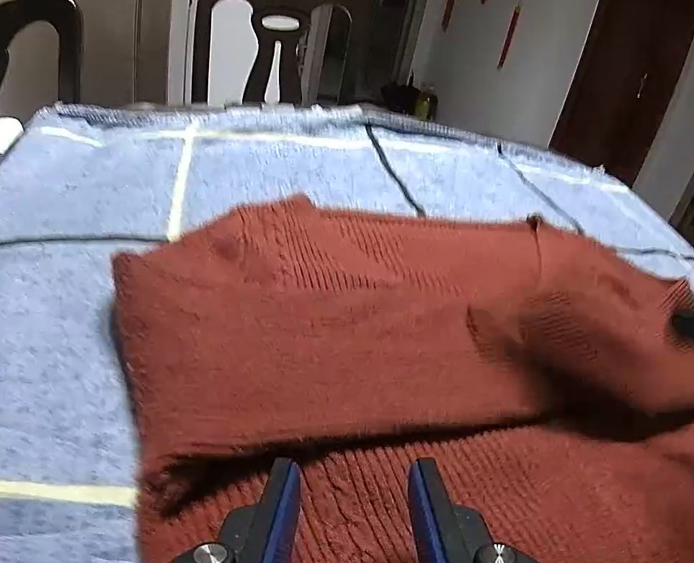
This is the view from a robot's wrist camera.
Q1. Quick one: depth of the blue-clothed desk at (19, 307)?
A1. about 18.1 centimeters

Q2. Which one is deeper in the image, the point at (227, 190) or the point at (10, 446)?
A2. the point at (227, 190)

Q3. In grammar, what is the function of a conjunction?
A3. A conjunction joins words, phrases, or clauses together.

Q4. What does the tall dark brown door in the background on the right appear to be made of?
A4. The door appears to be made of wood.

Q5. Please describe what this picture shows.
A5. A gripper is positioned over a folded reddish garment lying on a light blue surface patterned with pale and dark lines, with furniture and a doorway in the background.

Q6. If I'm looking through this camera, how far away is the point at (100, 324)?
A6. about 18.5 centimeters

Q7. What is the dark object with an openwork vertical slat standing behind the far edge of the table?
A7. A chair

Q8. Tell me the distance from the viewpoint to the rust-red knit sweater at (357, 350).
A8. about 19.3 centimeters

